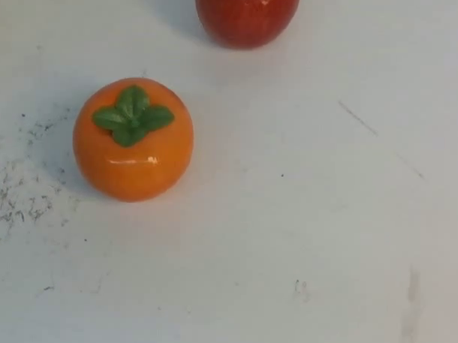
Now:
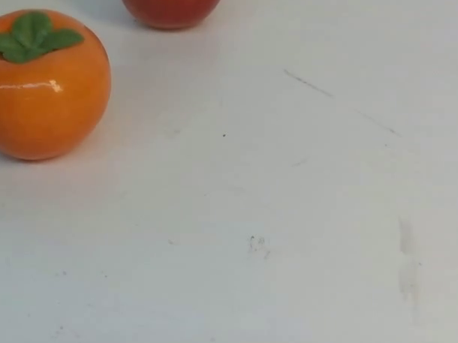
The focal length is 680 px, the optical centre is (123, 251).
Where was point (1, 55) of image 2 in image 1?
[111, 133]
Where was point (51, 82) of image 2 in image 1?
[150, 158]
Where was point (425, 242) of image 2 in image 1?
[427, 291]
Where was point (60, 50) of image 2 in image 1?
[156, 131]
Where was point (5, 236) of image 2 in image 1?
[115, 272]
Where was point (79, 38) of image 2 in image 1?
[171, 117]
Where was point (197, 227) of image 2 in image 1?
[257, 269]
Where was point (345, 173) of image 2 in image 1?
[375, 219]
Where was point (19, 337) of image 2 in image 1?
out of view
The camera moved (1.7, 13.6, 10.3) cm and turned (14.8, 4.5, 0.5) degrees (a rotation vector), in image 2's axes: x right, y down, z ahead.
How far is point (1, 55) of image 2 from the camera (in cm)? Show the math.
In image 1: (111, 133)
Lens distortion: small
Corrected for the turn = (111, 133) rotated by (-14.8, -4.5, -0.5) degrees = (57, 310)
Shift in y = 310 - 55 = 255 px
Pixels from centre = 310 - 251 = 59 px
Depth = (focal length * move down - pixels from centre * move ahead) / shift = (680 * 13.6 - 59 * 10.3) / 255 = (9248 - 607.7) / 255 = 8640.3 / 255 = 33.9 cm
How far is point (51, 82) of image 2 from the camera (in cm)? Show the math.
In image 1: (150, 158)
Lens distortion: small
Corrected for the turn = (150, 158) rotated by (-14.8, -4.5, -0.5) degrees = (96, 335)
Shift in y = 335 - 82 = 253 px
Pixels from centre = 335 - 251 = 84 px
Depth = (focal length * move down - pixels from centre * move ahead) / shift = (680 * 13.6 - 84 * 10.3) / 253 = (9248 - 865.2) / 253 = 8382.8 / 253 = 33.1 cm
